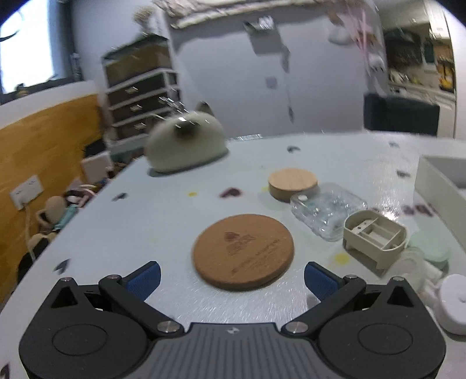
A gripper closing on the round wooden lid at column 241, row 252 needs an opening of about 9.5 centimetres.
